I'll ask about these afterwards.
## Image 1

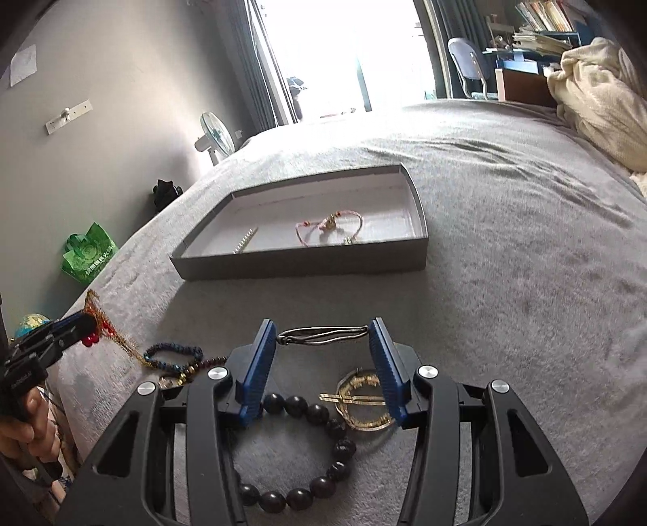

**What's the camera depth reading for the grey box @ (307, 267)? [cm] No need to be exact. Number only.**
24

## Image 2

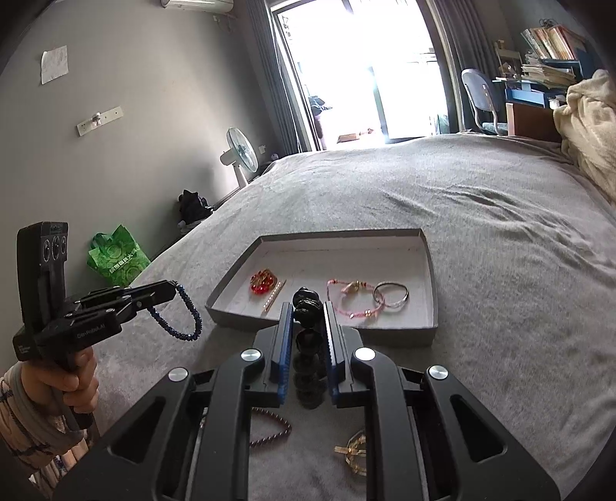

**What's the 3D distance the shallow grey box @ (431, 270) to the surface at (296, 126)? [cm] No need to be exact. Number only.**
254

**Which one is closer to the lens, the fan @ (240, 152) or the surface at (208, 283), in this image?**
surface at (208, 283)

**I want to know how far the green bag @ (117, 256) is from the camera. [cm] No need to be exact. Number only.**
105

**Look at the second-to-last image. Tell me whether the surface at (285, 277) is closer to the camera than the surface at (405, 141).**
yes

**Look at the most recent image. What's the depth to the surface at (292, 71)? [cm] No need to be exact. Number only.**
211

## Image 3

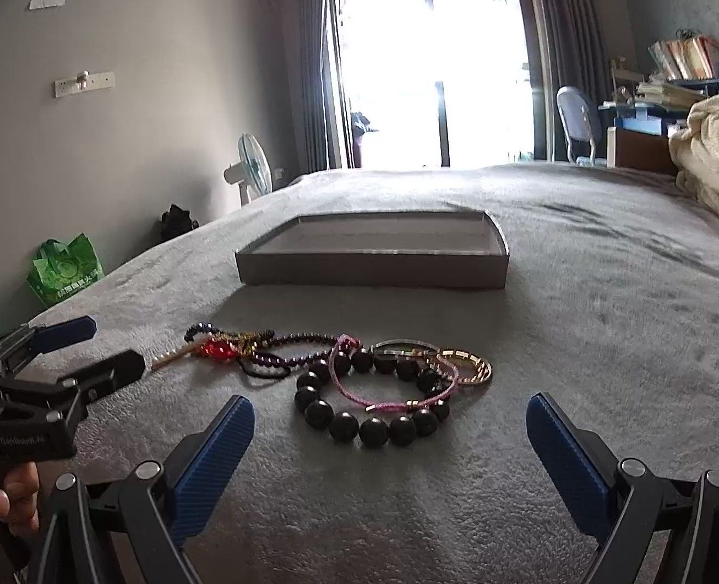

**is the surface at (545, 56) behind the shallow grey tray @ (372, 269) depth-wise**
yes

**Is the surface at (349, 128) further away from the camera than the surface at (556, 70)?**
yes

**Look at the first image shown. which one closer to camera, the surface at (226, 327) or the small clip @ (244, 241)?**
surface at (226, 327)

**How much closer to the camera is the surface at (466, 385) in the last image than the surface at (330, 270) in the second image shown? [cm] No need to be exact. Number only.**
17

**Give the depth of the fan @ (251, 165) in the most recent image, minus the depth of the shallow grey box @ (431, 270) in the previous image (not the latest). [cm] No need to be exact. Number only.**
159

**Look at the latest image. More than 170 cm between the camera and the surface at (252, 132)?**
yes

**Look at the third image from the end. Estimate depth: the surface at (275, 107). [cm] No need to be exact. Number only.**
220

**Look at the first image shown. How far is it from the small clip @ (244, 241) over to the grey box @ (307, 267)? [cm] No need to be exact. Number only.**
13

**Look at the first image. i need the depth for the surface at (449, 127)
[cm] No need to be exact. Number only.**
55

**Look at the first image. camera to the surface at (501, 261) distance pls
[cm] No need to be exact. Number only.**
19

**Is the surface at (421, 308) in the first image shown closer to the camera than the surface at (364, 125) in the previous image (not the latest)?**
yes

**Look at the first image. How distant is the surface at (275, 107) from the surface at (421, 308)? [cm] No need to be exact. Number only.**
269

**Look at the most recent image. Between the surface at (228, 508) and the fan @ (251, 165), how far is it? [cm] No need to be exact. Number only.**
202

